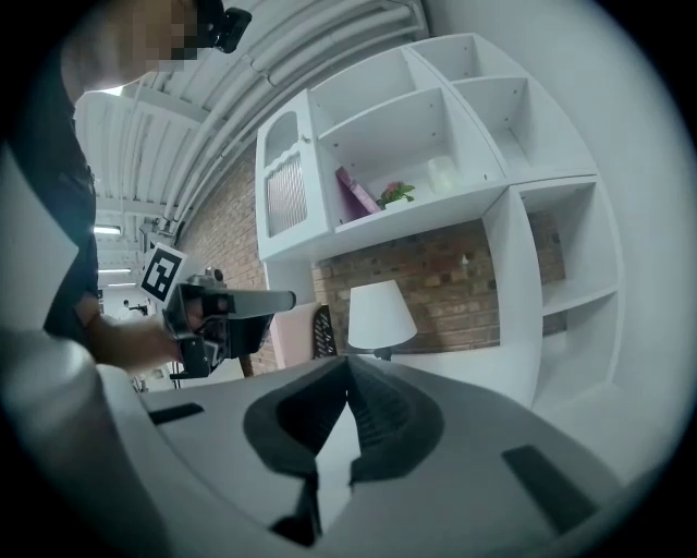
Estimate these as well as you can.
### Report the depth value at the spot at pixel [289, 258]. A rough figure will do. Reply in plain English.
Approximately 23 inches.

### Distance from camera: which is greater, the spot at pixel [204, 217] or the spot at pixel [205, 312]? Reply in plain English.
Probably the spot at pixel [204, 217].

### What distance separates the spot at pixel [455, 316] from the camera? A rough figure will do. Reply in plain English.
I'd say 21 inches.

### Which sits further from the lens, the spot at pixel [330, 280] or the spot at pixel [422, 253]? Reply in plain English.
The spot at pixel [330, 280] sits farther back.

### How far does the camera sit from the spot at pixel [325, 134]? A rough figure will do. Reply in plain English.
Approximately 16 inches.

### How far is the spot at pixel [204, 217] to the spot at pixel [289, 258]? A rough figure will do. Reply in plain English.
~77 inches

